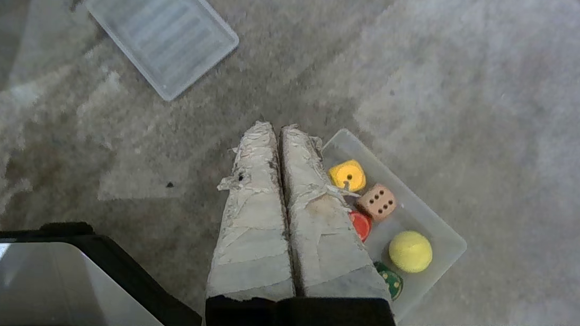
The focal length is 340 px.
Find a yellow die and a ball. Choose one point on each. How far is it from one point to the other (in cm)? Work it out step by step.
Yellow die: at (346, 173), depth ~ 55.3 cm
Ball: at (409, 250), depth ~ 53.2 cm
Difference across the image ~ 15.3 cm
Depth difference = 55.3 - 53.2 = 2.1 cm
Total distance = sqrt(difference across the image**2 + depth difference**2) = sqrt(15.3**2 + 2.1**2) = 15.4 cm
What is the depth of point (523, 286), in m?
0.57
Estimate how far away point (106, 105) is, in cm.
64.8
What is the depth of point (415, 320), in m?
0.57
